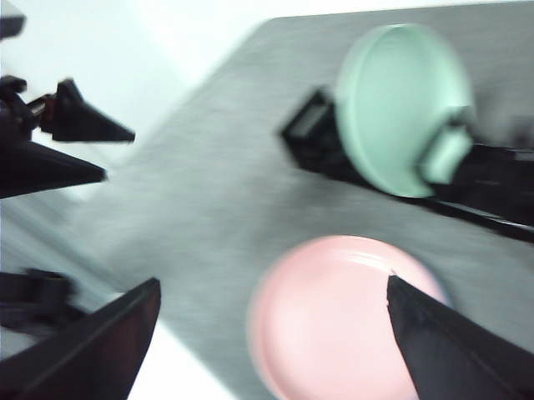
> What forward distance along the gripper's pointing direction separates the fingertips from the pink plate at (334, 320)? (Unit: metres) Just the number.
0.241
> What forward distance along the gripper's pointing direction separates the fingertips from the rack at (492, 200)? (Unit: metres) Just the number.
0.281
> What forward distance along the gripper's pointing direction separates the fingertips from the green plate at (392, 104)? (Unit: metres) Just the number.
0.359
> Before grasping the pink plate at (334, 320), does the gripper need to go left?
Nope.
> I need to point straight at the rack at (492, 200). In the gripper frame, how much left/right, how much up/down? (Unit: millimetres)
right by 240; down by 79
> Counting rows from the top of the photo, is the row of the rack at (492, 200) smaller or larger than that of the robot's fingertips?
Smaller.
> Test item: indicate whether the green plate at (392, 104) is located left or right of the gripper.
right
